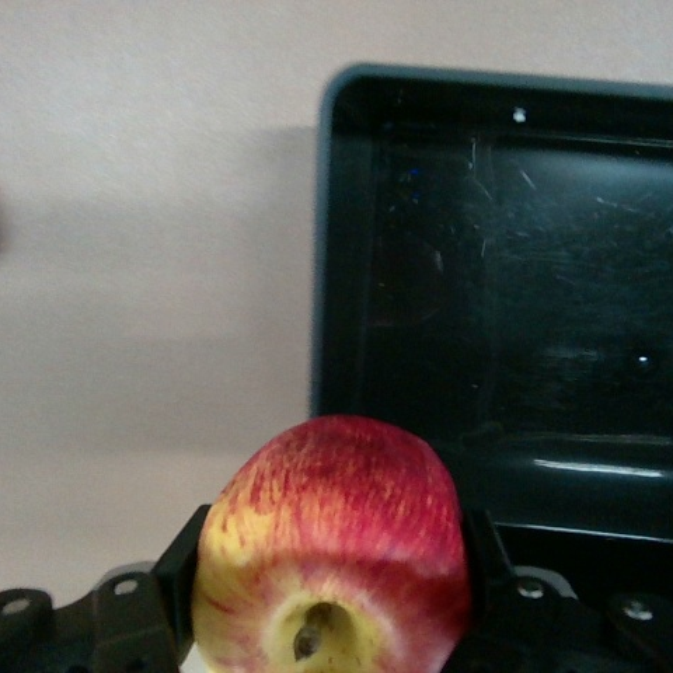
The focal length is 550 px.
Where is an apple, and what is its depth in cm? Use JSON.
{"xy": [331, 568], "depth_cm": 11.1}
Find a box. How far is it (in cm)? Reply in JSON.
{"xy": [571, 269], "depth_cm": 27.5}
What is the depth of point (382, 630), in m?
0.111
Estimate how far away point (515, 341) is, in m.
0.289
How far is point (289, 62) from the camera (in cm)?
25.7
